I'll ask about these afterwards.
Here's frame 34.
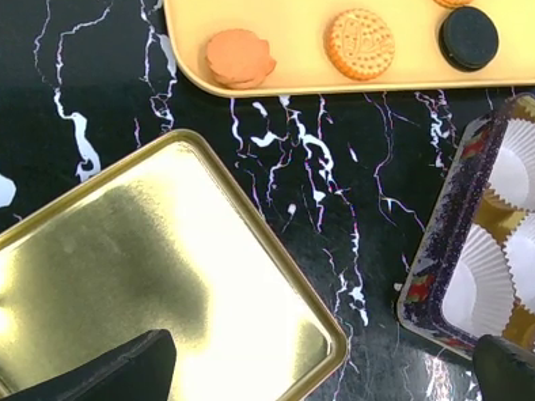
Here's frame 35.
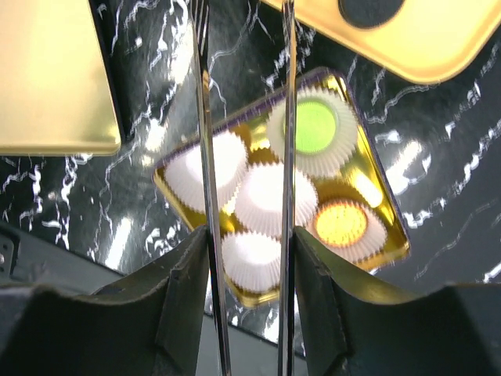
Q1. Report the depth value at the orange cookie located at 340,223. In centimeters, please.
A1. 29.2 centimetres

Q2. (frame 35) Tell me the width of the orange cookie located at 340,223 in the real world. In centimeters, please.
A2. 4.8 centimetres

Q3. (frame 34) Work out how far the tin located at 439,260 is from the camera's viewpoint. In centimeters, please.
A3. 33.5 centimetres

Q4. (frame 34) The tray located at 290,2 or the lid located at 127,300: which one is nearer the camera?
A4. The lid

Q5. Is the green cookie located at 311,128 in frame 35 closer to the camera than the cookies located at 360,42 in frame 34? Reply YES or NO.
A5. YES

